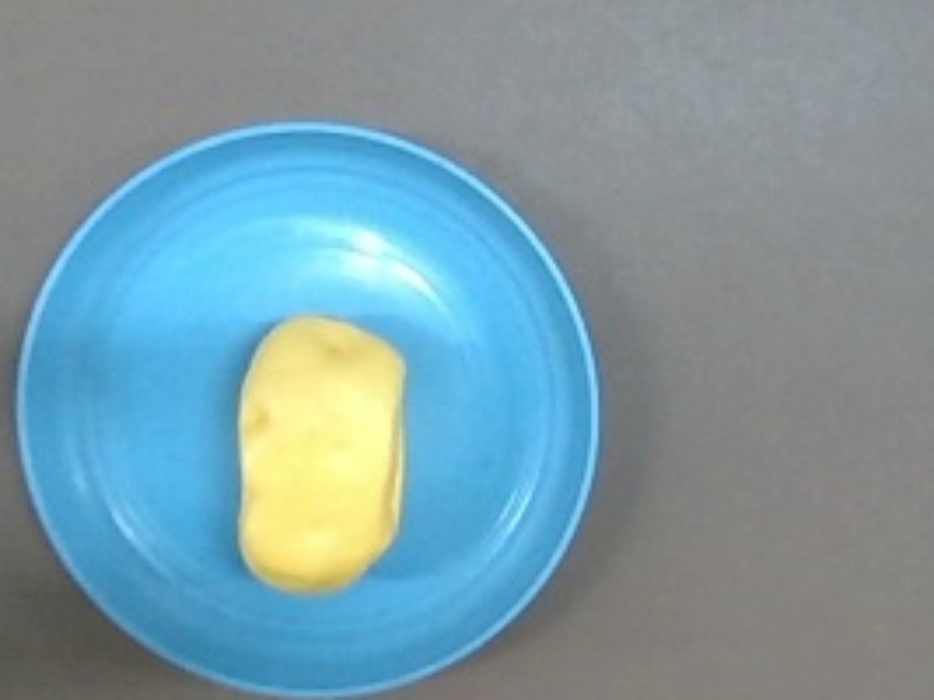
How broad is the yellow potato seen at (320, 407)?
about 0.050 metres

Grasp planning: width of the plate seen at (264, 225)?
about 0.194 metres

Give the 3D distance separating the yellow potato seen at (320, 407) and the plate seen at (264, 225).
about 0.073 metres

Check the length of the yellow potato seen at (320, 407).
about 0.089 metres

